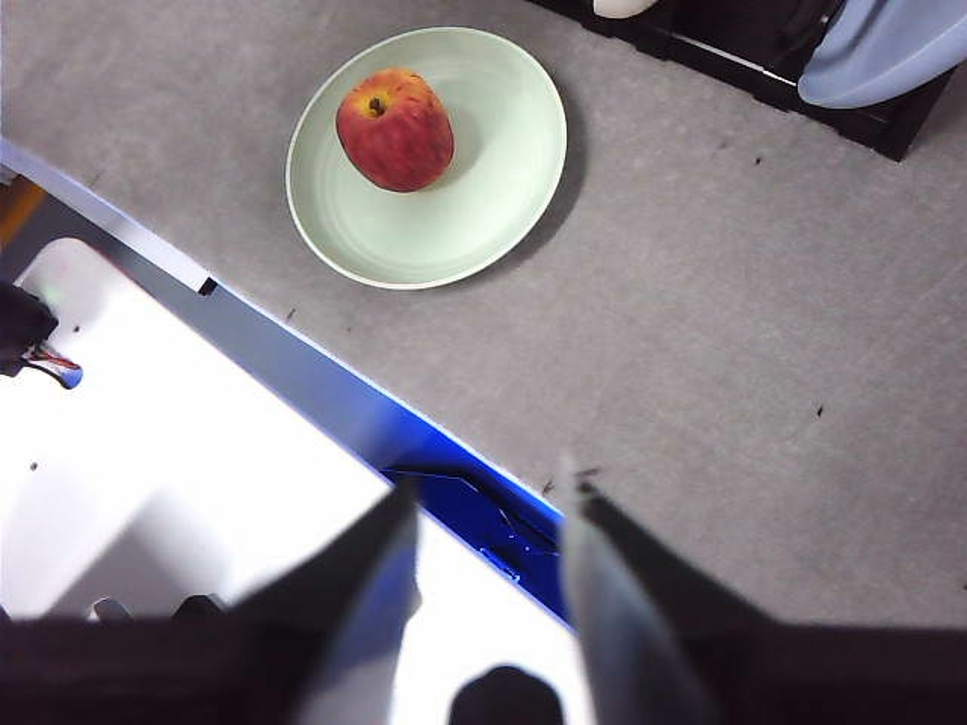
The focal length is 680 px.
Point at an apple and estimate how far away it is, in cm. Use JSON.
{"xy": [395, 132], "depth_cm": 42.5}
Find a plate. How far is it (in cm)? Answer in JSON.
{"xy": [434, 234], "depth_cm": 47.2}
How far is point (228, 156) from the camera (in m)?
0.529
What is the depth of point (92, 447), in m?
0.483
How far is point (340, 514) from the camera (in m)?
0.436
